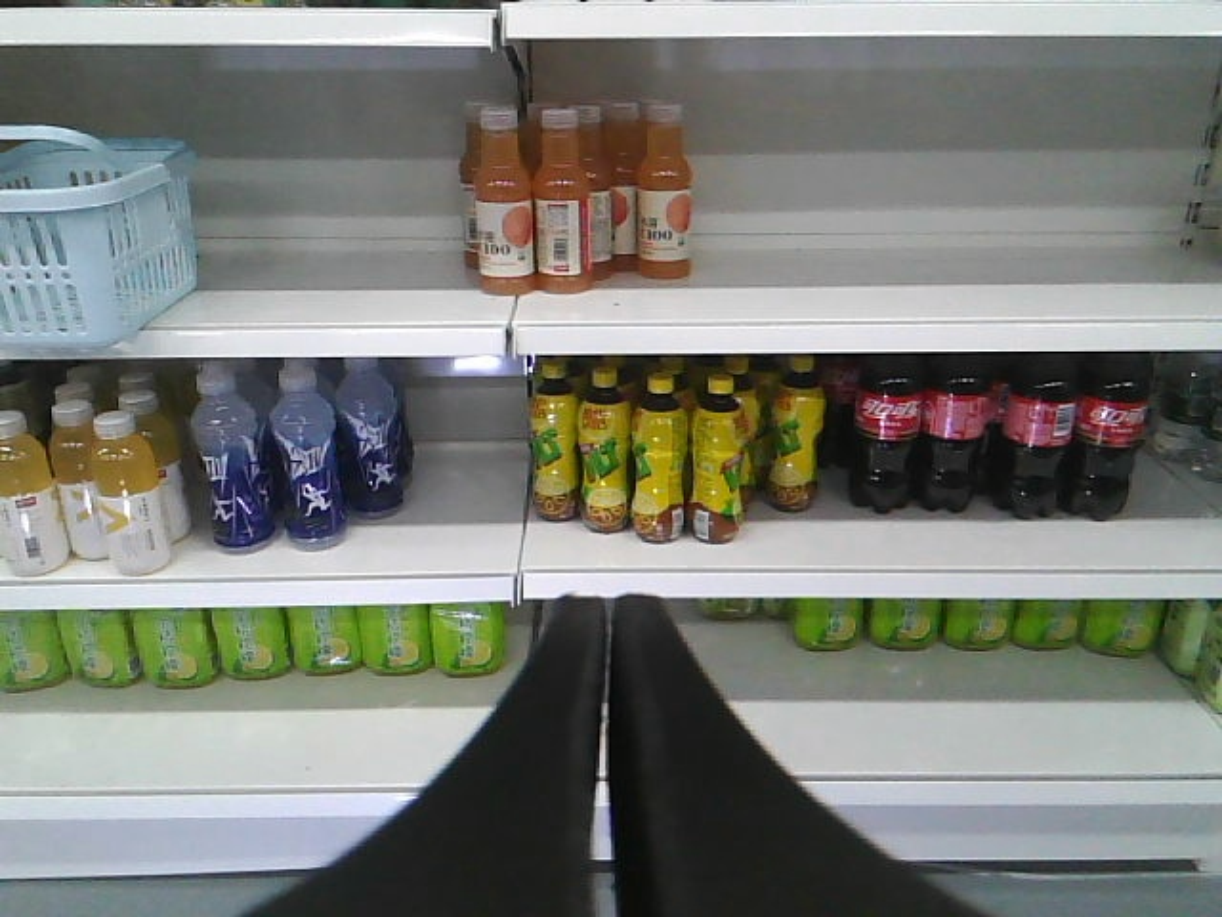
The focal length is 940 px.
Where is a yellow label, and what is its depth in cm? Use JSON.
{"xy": [554, 411], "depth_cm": 112.9}
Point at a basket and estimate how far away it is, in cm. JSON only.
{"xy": [96, 214], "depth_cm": 84.6}
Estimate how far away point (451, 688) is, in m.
1.283
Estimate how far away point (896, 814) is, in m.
1.143
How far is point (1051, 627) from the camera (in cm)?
130.7
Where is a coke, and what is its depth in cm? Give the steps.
Location: (888, 390)
Edge pixels: (857, 431), (916, 436)
Span in the image = sqrt((916 - 857)^2 + (436 - 431)^2) = 59 px
Actual span: about 7.1 cm
Distance = focal length * actual span / span in the image = 940 * 7.1 / 59 = 113.1 cm
